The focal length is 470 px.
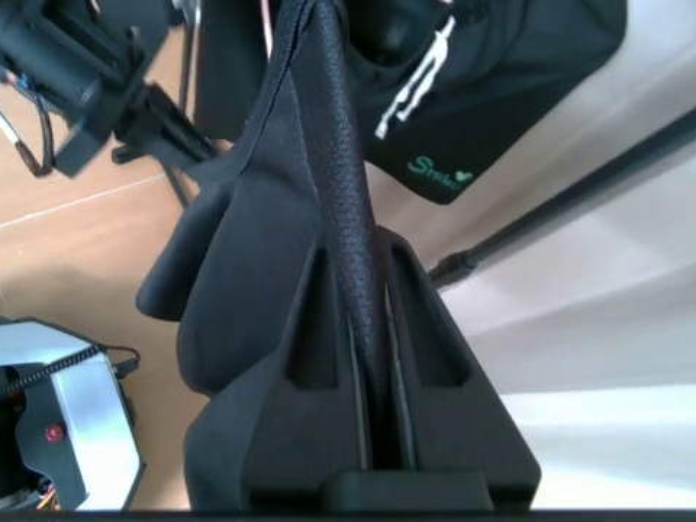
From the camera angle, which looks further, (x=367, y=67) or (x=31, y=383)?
(x=31, y=383)

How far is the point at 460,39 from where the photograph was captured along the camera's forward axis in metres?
0.445

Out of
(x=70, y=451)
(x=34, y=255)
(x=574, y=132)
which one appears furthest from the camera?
(x=34, y=255)

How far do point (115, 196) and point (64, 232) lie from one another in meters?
0.156

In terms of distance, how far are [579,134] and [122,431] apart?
89.6 cm

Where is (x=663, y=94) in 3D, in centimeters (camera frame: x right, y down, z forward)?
(32.9, -17.4, 50.1)

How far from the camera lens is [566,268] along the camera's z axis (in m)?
0.719

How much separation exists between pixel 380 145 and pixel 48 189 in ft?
3.100

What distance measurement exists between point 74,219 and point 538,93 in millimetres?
1090

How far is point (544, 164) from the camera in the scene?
2.164ft

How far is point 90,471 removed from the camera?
0.817 metres

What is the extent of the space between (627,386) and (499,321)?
0.248 m

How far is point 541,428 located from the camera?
91.7 centimetres

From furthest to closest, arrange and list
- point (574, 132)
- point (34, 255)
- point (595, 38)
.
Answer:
point (34, 255)
point (574, 132)
point (595, 38)

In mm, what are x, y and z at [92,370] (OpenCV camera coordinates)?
(-490, 210, 861)

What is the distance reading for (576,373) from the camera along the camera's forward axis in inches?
30.73

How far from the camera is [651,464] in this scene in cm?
71.4

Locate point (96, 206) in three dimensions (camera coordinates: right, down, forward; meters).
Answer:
(-0.651, -0.140, 1.167)

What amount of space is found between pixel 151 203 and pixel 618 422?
1146 mm

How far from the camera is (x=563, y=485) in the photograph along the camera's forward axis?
925mm

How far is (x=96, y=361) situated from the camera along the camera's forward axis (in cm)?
86.8

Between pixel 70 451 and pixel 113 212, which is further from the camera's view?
pixel 113 212

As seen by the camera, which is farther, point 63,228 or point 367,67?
point 63,228
